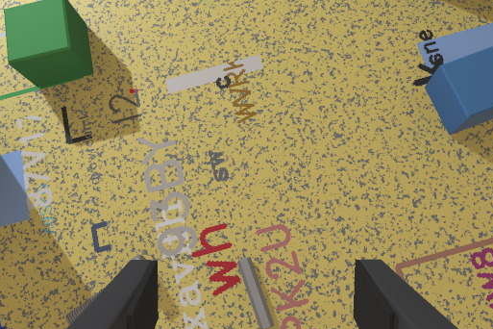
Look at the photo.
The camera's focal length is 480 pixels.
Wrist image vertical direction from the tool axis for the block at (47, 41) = up
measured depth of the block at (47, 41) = 0.25 m
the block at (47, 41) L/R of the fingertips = left
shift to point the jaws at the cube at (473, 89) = 0.11 m to the right / 0.06 m up
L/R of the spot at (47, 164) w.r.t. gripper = left
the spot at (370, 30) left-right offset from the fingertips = 0.07 m to the right
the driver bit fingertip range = 0.08 m
